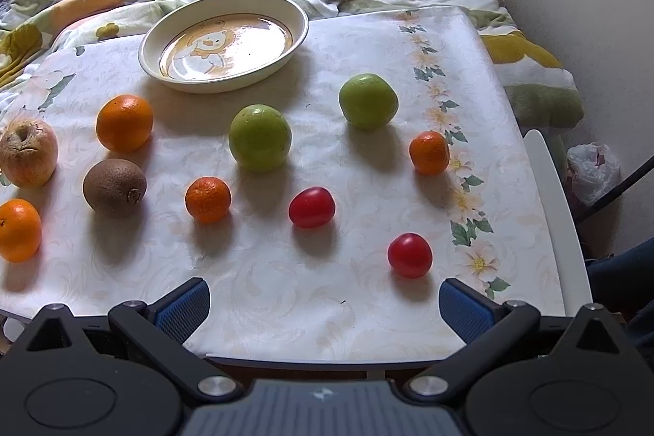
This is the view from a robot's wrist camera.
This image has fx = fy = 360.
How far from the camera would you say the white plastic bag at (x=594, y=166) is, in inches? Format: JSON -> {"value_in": 25.0}
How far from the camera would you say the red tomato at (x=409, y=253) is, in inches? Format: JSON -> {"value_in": 9.5}
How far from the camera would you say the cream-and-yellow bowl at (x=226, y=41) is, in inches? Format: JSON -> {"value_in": 15.5}
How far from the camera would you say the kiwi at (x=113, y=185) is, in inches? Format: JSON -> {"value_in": 9.7}
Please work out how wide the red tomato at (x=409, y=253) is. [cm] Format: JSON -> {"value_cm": 2.9}
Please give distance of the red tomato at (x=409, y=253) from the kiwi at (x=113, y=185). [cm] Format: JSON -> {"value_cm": 22.6}
